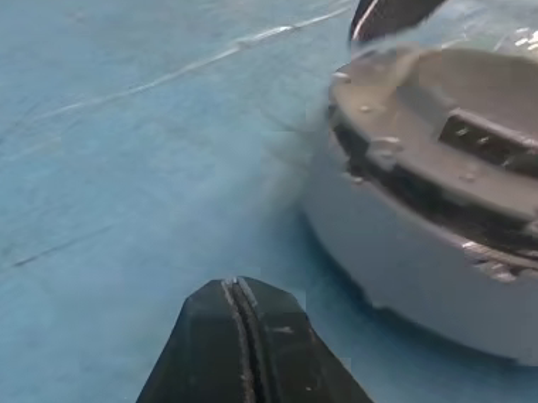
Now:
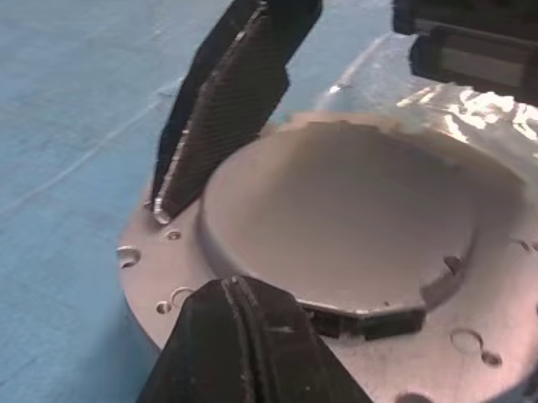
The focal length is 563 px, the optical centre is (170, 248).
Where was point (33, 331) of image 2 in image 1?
[107, 205]
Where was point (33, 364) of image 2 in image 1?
[105, 230]
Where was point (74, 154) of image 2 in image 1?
[154, 74]
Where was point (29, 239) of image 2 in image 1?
[107, 132]
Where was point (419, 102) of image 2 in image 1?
hidden
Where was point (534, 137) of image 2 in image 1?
out of view
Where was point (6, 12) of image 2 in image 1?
out of view
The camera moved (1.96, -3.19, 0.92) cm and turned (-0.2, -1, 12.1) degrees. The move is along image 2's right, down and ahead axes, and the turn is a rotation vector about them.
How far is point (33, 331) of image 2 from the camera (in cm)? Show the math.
Match in image 1: (107, 205)
Lens distortion: small
Without the rotation = (107, 205) rotated by (0.2, 1, -12.1) degrees = (109, 216)
Parallax in y = 216 - 331 = -115 px
Pixels from centre = 216 - 248 = -32 px
Depth = (focal length · move down - pixels from centre · move ahead) / parallax = (563 · (-3.19) - (-32) · 0.92) / (-115) = (-1795.97 - (-29.44)) / (-115) = -1766.53 / (-115) = 15.4 cm
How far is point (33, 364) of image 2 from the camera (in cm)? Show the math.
Match in image 1: (105, 230)
Lens distortion: small
Without the rotation = (105, 230) rotated by (0.2, 1, -12.1) degrees = (112, 241)
Parallax in y = 241 - 364 = -123 px
Pixels from centre = 241 - 248 = -7 px
Depth = (focal length · move down - pixels from centre · move ahead) / parallax = (563 · (-3.19) - (-7) · 0.92) / (-123) = (-1795.97 - (-6.44)) / (-123) = -1789.53 / (-123) = 14.5 cm
